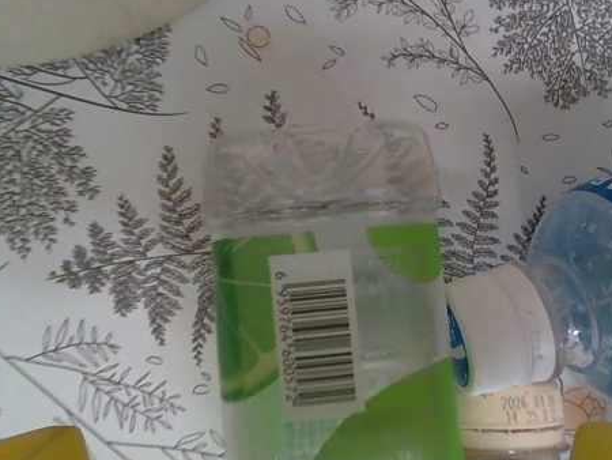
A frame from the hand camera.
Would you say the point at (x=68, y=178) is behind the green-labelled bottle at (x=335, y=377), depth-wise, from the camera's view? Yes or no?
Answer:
Yes
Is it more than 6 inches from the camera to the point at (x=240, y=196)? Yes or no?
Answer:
No
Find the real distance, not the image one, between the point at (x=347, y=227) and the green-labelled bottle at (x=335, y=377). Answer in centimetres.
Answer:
Straight line: 3.1 centimetres.
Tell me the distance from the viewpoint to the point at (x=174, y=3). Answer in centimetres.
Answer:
It's 17.1 centimetres away.
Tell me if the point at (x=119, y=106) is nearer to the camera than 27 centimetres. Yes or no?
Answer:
Yes
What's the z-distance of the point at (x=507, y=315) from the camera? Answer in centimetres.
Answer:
12.3 centimetres from the camera.
